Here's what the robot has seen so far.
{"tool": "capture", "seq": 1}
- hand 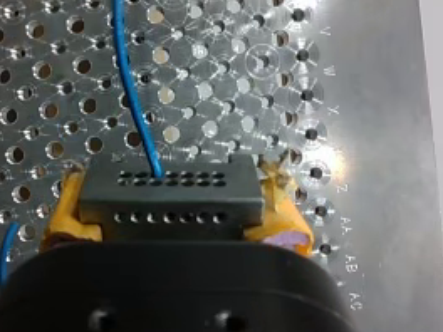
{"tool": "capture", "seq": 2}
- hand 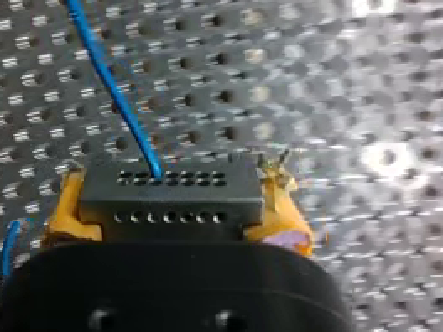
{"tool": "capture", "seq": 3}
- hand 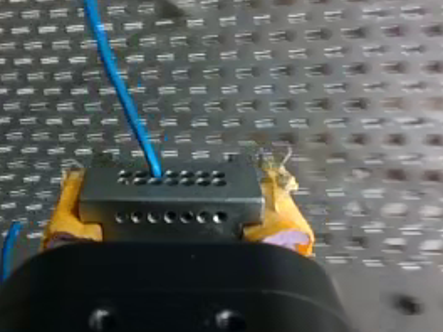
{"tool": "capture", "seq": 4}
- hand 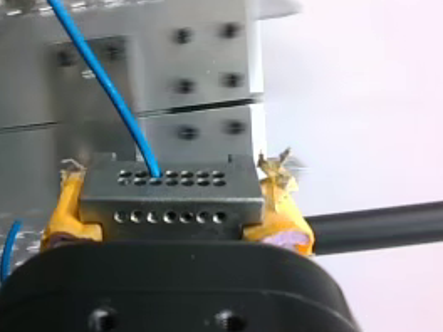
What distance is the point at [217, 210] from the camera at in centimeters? Approximately 12.0 cm.
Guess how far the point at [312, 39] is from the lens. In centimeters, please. Approximately 36.3 cm.
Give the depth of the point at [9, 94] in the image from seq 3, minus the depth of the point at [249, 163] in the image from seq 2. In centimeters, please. 22.1 cm.
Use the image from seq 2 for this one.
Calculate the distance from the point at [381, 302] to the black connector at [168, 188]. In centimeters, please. Approximately 21.2 cm.
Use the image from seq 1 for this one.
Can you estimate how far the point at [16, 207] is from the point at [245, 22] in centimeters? Approximately 15.7 cm.
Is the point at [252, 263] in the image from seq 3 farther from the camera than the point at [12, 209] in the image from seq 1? No.
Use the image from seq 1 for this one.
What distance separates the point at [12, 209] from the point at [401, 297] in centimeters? Approximately 22.0 cm.
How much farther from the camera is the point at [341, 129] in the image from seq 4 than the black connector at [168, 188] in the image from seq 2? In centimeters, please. 26.3 cm.
